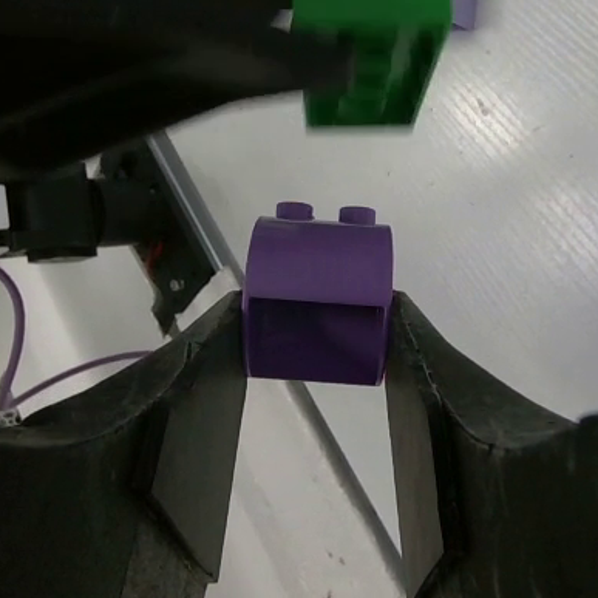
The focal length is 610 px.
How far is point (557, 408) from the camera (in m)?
0.33
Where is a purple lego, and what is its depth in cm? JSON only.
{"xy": [320, 277], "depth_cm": 12.9}
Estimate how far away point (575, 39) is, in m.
0.31
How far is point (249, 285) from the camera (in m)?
0.13
